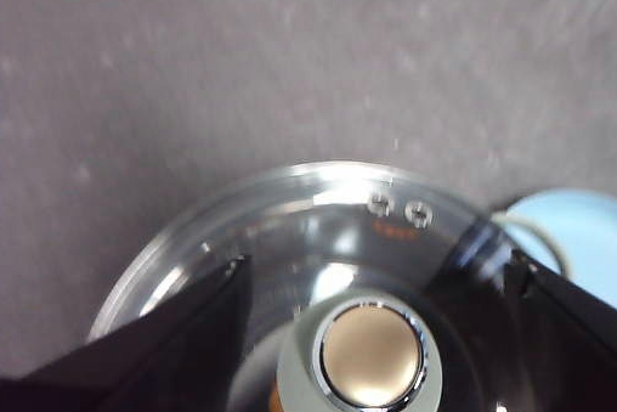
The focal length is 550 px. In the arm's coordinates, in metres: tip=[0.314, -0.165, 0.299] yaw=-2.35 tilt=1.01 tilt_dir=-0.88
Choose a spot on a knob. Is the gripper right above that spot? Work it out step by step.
Knob: at (372, 356)
Spot straight below the gripper: (345, 378)
Gap right in the image ≈ 0.010 m
Gap up in the image ≈ 0.008 m
Image right, in the arm's axes = (cos(yaw), sin(yaw)) = (cos(-2.35), sin(-2.35)) = (-0.703, -0.711)
Image up, in the arm's axes = (-sin(yaw), cos(yaw)) = (0.711, -0.703)
Move = gap right × image right + gap up × image up = 0.010 × (-0.703, -0.711) + 0.008 × (0.711, -0.703) = (-0.001, -0.013) m
New position = tip + move = (0.314, -0.165) + (-0.001, -0.013) = (0.313, -0.178) m
Distance to move = √((-0.001)² + (-0.013)²) = 0.013 m
Lined up (within 0.02 m)? 0.013 < 0.02, so yes
